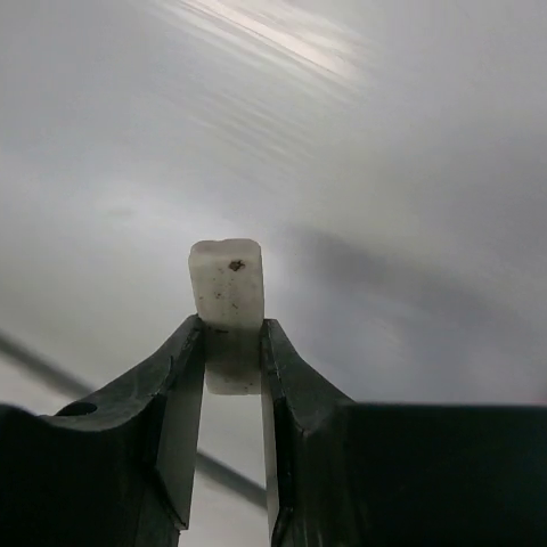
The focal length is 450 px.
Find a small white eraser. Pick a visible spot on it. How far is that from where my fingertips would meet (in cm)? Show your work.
Where the fingertips would meet: pixel (232, 327), depth ≈ 14.9 cm
Small white eraser: pixel (226, 268), depth ≈ 12.8 cm
Forward = object depth - fingertip depth = 12.8 - 14.9 = -2.1 cm
Right of the fingertips ≈ -0.1 cm
Down from the fingertips ≈ -2.0 cm
Straight-line distance = sqrt(forward^2 + right^2 + down^2) = sqrt((-2.1)^2 + (-0.1)^2 + (-2.0)^2) = 2.9 cm
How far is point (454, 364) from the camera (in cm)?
19.2
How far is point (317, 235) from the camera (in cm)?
18.9
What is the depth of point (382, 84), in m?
0.164
